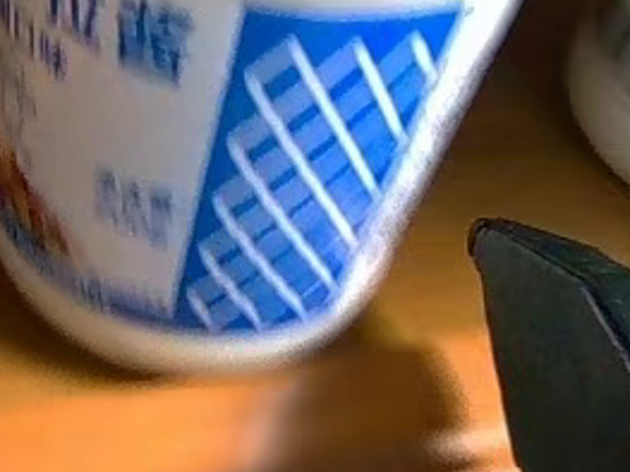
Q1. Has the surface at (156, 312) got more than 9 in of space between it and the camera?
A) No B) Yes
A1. A)

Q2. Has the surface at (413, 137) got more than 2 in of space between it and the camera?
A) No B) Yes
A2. B)

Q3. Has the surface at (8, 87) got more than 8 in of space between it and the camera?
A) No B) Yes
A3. A)

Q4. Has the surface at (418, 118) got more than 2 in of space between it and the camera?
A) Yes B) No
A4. A)

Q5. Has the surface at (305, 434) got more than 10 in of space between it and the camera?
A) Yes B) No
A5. B)

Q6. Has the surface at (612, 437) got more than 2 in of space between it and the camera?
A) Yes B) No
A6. A)

